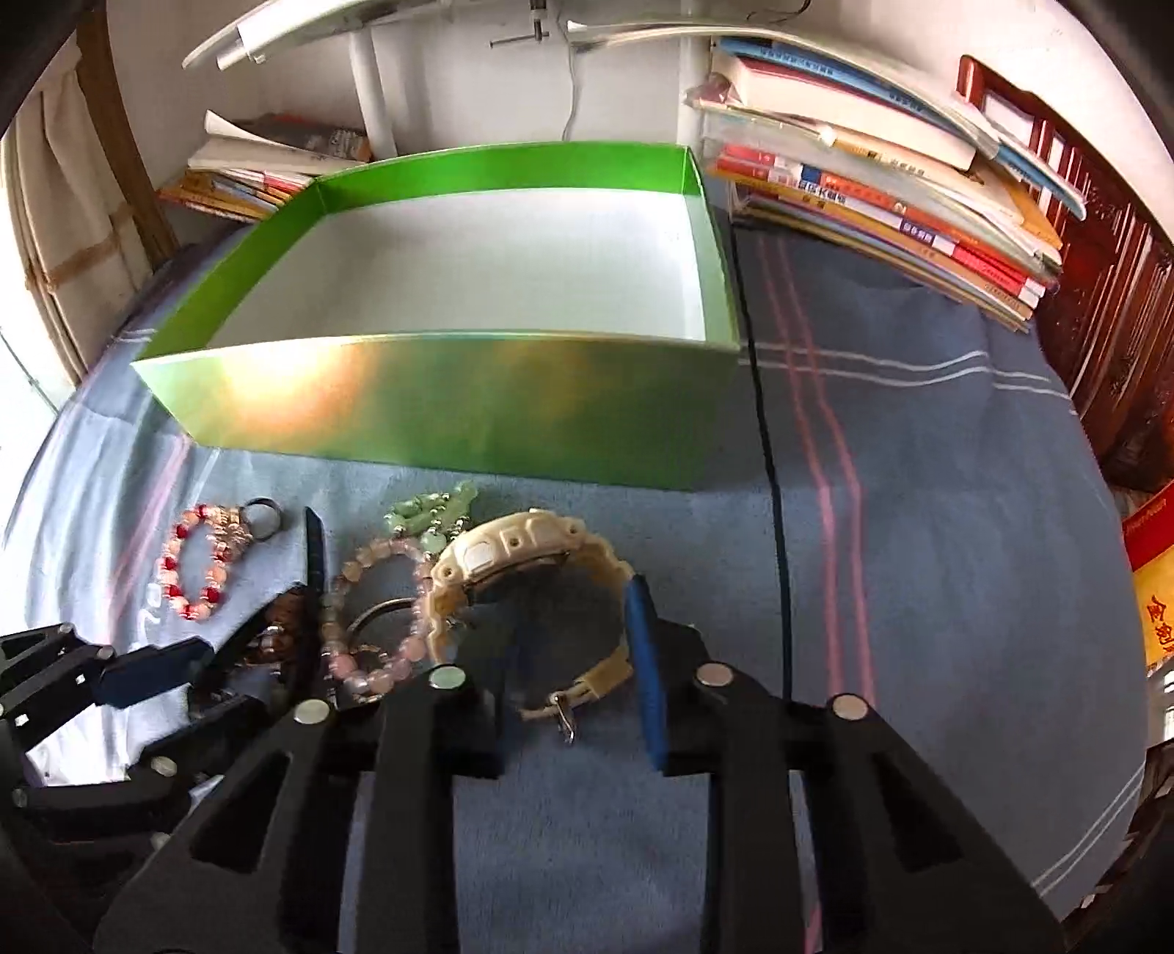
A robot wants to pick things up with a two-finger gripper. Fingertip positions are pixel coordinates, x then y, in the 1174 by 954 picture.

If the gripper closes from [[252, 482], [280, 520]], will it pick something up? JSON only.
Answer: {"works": false, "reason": "blocked"}

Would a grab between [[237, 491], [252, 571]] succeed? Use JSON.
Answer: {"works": false, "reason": "blocked"}

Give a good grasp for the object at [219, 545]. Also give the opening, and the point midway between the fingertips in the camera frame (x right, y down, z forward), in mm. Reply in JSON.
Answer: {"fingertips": [[205, 511], [280, 549]], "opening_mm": 67, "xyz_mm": [-161, 24, 167]}

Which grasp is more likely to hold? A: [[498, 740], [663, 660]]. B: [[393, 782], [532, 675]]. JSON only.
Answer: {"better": "A", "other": "slips"}

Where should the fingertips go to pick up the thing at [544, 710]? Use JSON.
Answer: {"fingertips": [[553, 658], [616, 749]]}

